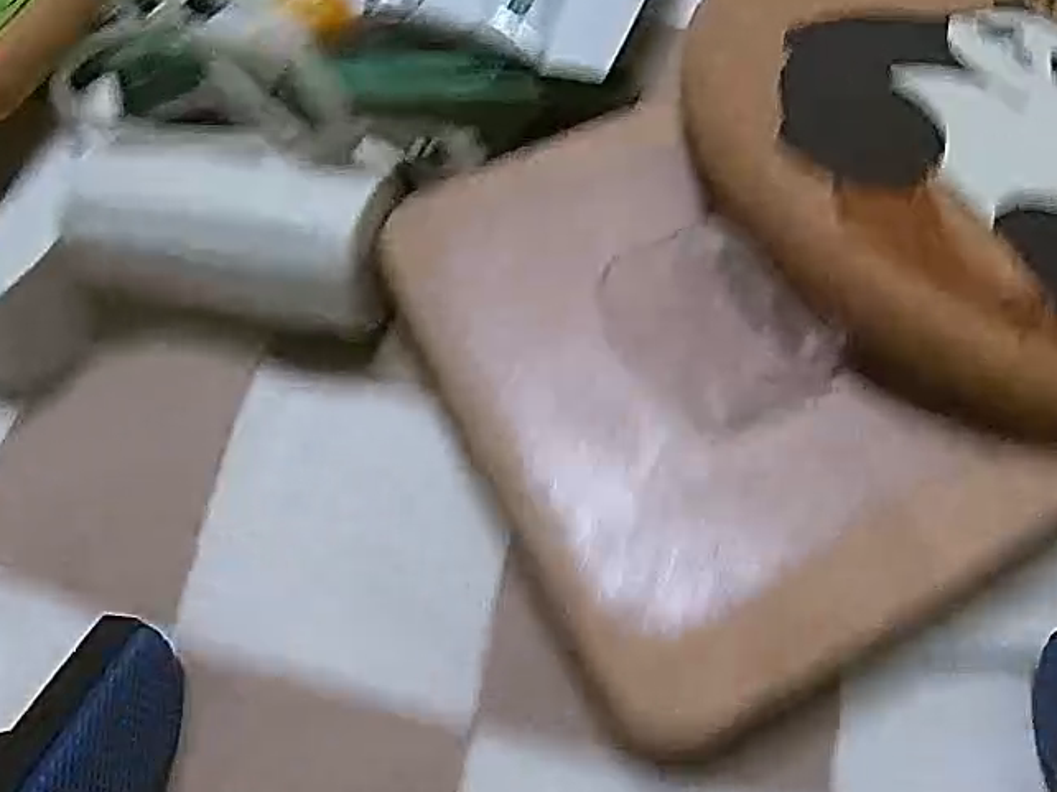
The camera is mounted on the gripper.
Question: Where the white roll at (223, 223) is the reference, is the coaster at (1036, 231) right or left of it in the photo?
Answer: right

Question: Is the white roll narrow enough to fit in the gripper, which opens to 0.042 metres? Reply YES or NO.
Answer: YES

